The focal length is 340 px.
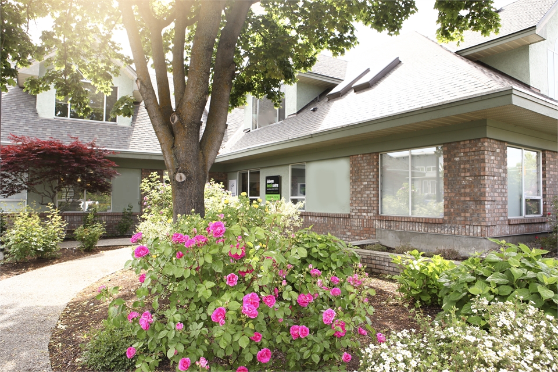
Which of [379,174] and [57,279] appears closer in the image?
[57,279]

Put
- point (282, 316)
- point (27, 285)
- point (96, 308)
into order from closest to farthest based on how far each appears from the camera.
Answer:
1. point (282, 316)
2. point (96, 308)
3. point (27, 285)

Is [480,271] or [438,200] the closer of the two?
[480,271]

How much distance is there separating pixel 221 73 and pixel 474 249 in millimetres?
6160

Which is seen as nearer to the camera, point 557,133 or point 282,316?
point 282,316

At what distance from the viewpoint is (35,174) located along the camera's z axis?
36.8 feet

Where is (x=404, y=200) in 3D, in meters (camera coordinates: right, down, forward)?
(3.19, 0.36, 8.56)

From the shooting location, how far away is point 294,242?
303 cm

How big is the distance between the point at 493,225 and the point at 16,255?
10789mm

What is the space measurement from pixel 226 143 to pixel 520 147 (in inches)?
459

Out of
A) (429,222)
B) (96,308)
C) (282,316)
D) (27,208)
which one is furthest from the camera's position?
(27,208)

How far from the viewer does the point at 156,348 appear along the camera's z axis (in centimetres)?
260

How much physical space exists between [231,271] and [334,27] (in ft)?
20.0

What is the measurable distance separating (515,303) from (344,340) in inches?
58.4

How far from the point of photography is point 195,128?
570cm

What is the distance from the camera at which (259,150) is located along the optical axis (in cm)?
1198

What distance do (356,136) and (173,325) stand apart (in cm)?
766

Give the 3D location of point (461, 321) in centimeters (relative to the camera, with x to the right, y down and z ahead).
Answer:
(155, 115, 286)

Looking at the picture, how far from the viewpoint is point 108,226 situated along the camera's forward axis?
1355 centimetres

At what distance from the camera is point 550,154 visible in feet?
29.3

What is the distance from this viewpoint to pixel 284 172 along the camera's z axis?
12.4 meters

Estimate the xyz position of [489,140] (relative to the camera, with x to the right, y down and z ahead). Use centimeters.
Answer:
(442, -95, 706)

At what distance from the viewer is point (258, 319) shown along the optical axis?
2412 mm
